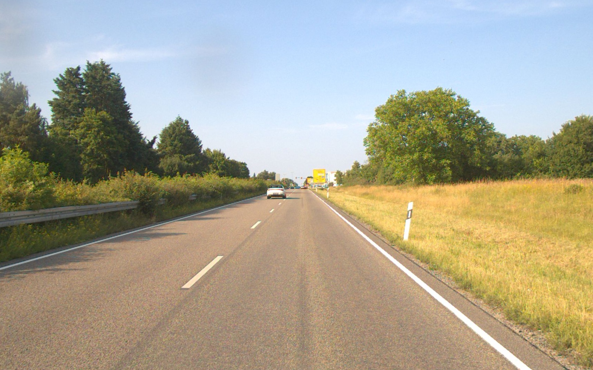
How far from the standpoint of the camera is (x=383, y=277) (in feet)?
32.7

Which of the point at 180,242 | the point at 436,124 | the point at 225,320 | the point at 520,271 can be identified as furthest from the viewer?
the point at 436,124

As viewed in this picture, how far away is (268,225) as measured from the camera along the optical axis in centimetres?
2213

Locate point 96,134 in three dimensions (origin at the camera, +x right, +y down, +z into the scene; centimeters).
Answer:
(-2475, -600, 7564)

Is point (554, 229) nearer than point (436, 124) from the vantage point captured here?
Yes

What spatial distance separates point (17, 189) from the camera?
48.4 feet

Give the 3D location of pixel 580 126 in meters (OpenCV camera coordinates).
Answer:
(30.08, -5.97, 62.78)

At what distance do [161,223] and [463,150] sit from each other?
4298cm

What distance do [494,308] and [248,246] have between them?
7.97 metres

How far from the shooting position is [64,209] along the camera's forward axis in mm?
16846

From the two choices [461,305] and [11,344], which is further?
[461,305]

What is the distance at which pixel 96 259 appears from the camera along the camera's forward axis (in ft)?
40.1

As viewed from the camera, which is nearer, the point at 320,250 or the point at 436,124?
the point at 320,250

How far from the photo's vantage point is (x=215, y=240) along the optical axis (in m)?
16.3

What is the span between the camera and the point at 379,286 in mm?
9045

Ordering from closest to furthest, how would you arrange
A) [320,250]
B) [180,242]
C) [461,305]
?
[461,305] → [320,250] → [180,242]

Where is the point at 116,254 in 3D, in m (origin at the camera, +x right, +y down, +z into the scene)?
(-3.86, 1.42, 13.11)

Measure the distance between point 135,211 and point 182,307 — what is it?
16.8 m

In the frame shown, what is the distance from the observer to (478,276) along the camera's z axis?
963cm

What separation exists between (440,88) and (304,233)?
44.6m

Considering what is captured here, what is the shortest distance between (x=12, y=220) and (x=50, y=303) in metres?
7.22

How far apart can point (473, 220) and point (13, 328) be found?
19.0m

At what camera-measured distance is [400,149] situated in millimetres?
64170
